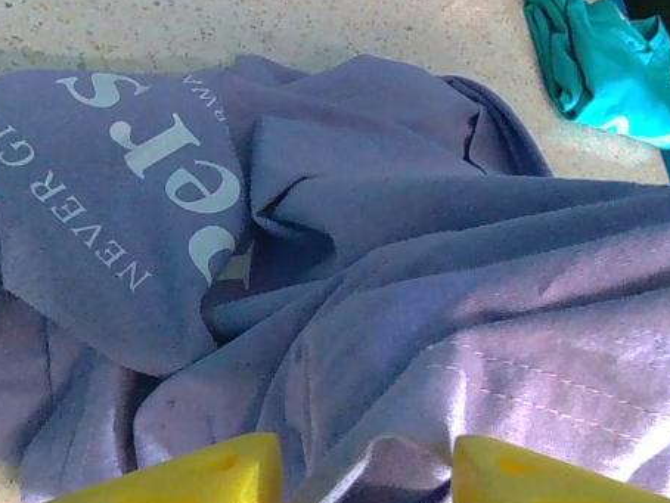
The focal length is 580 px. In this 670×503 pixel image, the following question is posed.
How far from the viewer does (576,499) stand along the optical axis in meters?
0.069

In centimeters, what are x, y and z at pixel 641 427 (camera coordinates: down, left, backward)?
(3.2, -5.6, -10.2)

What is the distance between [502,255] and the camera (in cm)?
11.6

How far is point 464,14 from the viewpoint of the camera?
0.493 meters

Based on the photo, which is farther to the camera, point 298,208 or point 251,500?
point 298,208

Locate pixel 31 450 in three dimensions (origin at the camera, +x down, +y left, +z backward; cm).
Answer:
(7.3, 11.1, -21.3)

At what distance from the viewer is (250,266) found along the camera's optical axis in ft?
0.795

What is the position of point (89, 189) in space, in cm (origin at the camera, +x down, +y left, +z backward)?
(-2.2, 8.8, -21.0)

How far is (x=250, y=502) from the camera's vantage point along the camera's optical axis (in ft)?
0.234

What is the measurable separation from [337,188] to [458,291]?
112mm

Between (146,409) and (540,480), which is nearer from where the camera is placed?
(540,480)

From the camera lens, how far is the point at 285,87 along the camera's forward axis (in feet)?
1.011

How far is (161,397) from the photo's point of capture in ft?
0.638

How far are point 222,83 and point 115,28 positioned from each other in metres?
0.073

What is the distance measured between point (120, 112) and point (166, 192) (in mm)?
37

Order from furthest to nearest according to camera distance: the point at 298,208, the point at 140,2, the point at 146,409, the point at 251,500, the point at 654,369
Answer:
the point at 140,2
the point at 298,208
the point at 146,409
the point at 654,369
the point at 251,500

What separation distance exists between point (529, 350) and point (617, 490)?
0.033m

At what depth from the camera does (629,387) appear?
10.0 centimetres

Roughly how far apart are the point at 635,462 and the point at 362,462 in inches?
2.23

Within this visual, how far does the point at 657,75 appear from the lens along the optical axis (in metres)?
0.614

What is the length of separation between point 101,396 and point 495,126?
0.296 metres

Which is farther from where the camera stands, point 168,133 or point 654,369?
point 168,133

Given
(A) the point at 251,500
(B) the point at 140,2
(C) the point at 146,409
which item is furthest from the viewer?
(B) the point at 140,2
